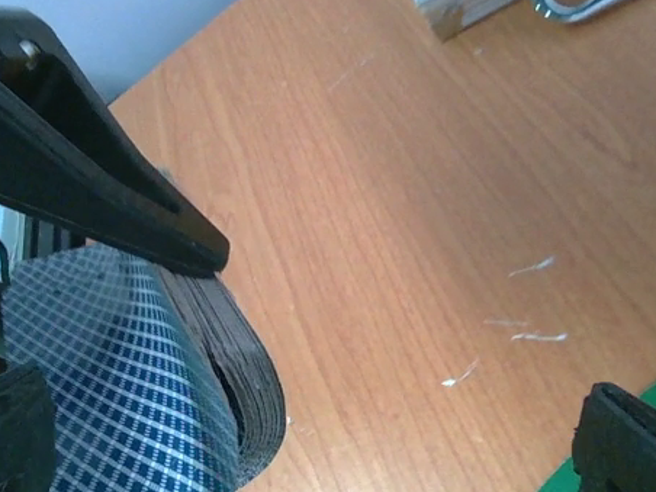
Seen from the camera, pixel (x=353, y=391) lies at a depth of 264 mm.
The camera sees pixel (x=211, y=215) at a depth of 367 mm.
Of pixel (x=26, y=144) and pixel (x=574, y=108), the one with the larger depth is pixel (x=574, y=108).
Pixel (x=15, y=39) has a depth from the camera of 115 mm.
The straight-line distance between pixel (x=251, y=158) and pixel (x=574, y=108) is 196 mm.
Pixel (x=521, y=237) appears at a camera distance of 250 mm.
